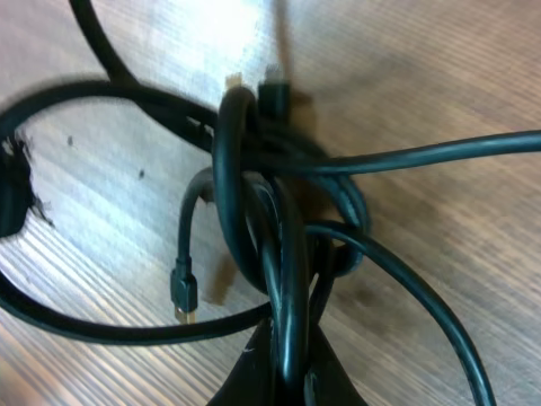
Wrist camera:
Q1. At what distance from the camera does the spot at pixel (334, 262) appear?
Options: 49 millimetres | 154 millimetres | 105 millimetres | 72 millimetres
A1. 154 millimetres

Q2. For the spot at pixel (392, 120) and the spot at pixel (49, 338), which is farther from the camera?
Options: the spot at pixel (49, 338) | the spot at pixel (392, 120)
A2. the spot at pixel (49, 338)

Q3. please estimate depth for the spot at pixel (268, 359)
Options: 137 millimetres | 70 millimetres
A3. 70 millimetres

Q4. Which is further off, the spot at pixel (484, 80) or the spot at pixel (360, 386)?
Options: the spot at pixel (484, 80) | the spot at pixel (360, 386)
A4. the spot at pixel (360, 386)

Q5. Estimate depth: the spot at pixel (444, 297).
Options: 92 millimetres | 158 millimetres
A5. 158 millimetres

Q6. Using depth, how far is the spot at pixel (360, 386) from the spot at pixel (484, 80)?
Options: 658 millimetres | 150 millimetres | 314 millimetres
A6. 150 millimetres

